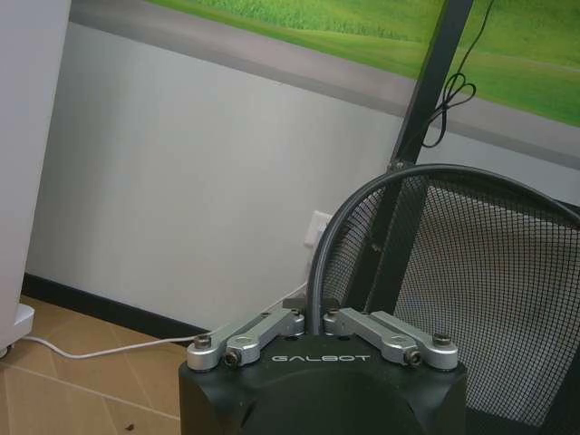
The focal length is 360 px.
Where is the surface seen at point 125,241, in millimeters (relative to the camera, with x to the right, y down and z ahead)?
(-407, 53, 879)

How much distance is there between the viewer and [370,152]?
807 millimetres

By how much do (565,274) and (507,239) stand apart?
0.523 feet

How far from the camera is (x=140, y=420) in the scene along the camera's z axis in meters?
0.646

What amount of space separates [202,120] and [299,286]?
0.453 m

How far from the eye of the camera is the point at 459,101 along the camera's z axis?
0.778 meters

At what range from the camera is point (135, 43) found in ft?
2.636

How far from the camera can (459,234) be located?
82.3cm

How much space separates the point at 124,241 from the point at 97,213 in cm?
9.4

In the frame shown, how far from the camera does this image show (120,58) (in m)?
0.811

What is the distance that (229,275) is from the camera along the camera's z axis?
0.875 meters

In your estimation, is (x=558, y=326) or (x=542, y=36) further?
(x=558, y=326)

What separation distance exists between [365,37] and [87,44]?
626 mm

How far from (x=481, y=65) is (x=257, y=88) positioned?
1.596 ft

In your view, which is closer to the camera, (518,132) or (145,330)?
(518,132)

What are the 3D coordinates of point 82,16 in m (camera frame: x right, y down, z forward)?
(-0.467, -0.458, 0.801)

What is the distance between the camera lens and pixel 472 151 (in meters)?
0.792

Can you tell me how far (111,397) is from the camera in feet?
2.223

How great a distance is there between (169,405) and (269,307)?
0.985 feet

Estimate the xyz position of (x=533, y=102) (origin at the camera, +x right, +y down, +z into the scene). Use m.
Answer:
(0.525, -0.253, 0.767)
